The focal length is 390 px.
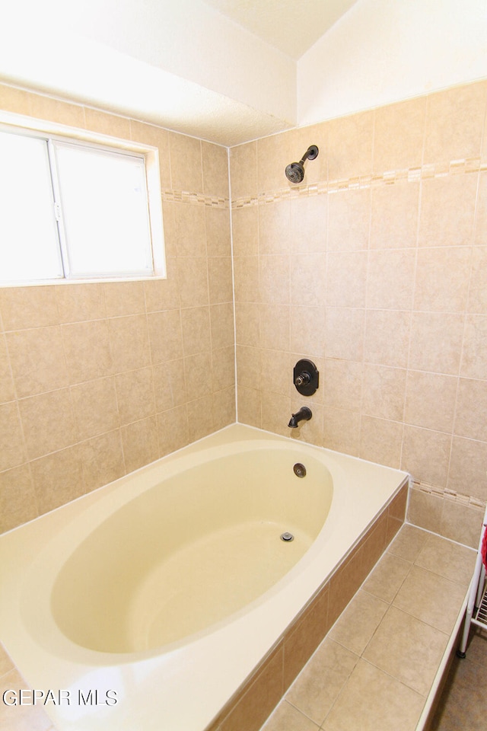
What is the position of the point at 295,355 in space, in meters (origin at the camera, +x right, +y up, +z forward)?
(0.30, 0.06, 2.27)

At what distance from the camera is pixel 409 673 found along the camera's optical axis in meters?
1.28

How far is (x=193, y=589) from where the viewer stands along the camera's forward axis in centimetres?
179

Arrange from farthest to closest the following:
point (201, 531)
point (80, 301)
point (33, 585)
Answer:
point (201, 531)
point (80, 301)
point (33, 585)

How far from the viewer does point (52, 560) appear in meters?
1.46

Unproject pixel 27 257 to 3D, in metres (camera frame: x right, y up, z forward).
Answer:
(-0.93, 0.46, 1.67)

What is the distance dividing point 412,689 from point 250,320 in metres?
1.85

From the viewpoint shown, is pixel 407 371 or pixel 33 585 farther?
pixel 407 371

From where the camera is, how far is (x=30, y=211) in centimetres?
164

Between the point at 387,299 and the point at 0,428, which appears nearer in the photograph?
the point at 0,428

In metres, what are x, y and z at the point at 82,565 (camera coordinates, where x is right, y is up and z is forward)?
(-0.64, -0.80, 1.55)

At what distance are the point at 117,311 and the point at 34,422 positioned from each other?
62 centimetres

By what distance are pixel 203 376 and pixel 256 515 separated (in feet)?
2.87

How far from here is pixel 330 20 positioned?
172 cm

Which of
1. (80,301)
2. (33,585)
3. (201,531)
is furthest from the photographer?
(201,531)

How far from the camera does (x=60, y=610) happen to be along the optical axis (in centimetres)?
135

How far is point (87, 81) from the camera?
1.43 meters

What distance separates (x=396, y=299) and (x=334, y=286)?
0.33 meters

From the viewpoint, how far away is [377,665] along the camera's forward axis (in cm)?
132

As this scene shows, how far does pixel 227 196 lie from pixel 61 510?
1.91 m

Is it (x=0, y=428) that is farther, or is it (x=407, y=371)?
(x=407, y=371)

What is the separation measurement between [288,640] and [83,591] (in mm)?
824

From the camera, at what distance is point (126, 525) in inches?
70.6
